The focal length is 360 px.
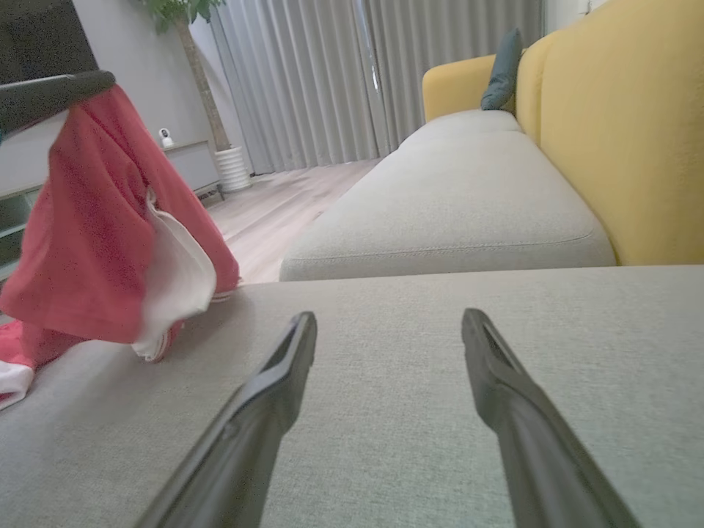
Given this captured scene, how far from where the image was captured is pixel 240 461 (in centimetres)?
6.3

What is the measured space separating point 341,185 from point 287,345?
2.78 m

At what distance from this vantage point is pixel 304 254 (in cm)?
64.6

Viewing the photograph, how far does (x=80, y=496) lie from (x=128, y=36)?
3.54 meters

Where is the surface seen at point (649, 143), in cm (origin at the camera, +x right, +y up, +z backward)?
(36.9, 15.2, -42.4)

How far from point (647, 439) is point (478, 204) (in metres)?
0.50

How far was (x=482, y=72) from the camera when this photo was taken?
2349mm

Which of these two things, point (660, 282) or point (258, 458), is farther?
point (660, 282)

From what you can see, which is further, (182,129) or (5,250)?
(182,129)

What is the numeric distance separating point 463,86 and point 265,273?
189.6cm

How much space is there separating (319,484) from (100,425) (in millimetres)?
191

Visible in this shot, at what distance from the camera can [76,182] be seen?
297 millimetres

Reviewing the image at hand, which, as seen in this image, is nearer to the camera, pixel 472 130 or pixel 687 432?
pixel 687 432

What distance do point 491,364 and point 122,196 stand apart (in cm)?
32.4

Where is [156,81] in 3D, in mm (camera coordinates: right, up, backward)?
(-1546, 1443, -3086)

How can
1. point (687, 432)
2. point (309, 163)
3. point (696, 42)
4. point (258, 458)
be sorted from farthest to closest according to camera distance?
1. point (309, 163)
2. point (696, 42)
3. point (687, 432)
4. point (258, 458)

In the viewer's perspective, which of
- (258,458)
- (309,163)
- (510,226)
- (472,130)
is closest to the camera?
(258,458)

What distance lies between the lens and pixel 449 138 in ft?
4.62

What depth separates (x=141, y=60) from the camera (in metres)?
2.97

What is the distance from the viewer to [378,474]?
0.576ft

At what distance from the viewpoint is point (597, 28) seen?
0.68 meters

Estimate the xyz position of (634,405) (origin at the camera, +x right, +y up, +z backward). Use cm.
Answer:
(15.3, -7.6, -17.5)

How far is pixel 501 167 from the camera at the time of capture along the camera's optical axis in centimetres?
81.5
